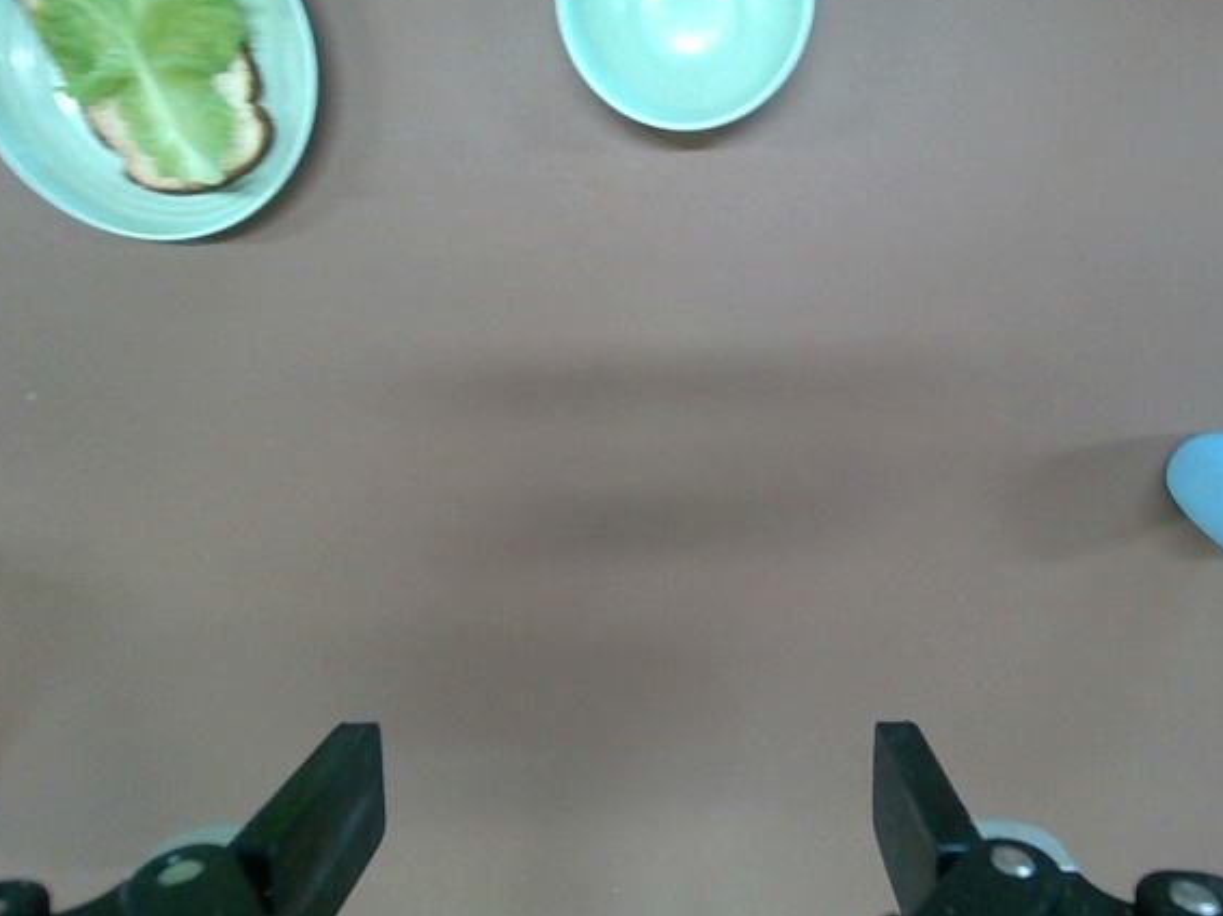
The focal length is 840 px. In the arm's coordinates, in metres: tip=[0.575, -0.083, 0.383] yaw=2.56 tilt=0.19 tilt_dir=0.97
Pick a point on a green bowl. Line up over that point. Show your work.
Green bowl: pixel (683, 3)
Spot straight below the gripper: (667, 356)
Offset right in the image ≈ 0.014 m
Offset up in the image ≈ 0.206 m
Image right, in the arm's axes = (cos(yaw), sin(yaw)) = (cos(2.56), sin(2.56)) = (-0.836, 0.549)
Image up, in the arm's axes = (-sin(yaw), cos(yaw)) = (-0.549, -0.836)
Move = offset right · image right + offset up · image up = 0.014 · (-0.836, 0.549) + 0.206 · (-0.549, -0.836) = (-0.125, -0.165) m
New position = tip + move = (0.575, -0.083) + (-0.125, -0.165) = (0.450, -0.248) m
Length of the move = √((-0.125)² + (-0.165)²) = 0.207 m
Lined up already (within 0.02 m)? 0.207 ≥ 0.02, so no
